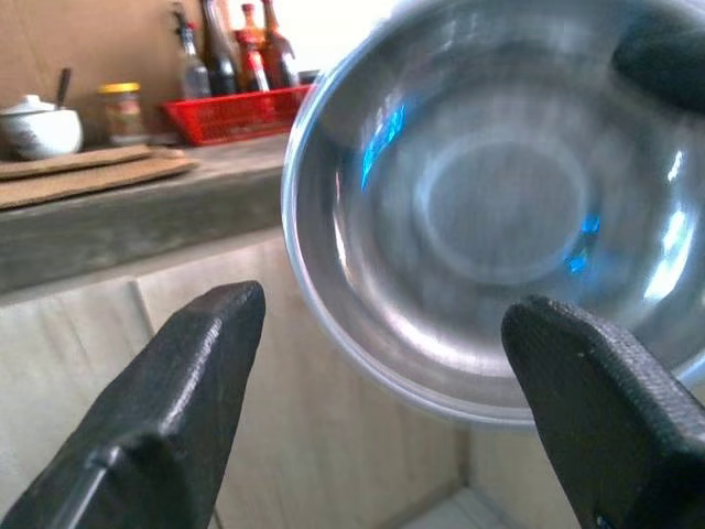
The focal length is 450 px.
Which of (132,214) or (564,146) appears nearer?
(564,146)

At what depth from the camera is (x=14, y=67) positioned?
0.86 m

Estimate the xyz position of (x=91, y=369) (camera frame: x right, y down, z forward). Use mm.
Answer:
(-324, 130, 544)

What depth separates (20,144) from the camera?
82.1 centimetres

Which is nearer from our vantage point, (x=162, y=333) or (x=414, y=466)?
(x=162, y=333)

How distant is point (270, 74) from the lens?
3.020 ft

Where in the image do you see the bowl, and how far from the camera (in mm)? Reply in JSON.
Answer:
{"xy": [485, 211], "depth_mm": 171}

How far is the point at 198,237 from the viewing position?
0.55 metres

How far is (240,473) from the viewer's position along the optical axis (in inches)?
28.08

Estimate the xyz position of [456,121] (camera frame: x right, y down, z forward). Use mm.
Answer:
(37, -53, 167)

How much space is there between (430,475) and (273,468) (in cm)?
39.5

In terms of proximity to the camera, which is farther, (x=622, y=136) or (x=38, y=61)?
(x=38, y=61)

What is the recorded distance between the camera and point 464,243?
174mm

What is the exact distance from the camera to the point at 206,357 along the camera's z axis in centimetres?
6.7

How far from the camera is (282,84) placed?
92.3 centimetres

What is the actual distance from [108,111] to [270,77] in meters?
0.33

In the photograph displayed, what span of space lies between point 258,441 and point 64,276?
383mm

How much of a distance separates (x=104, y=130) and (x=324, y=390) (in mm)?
734
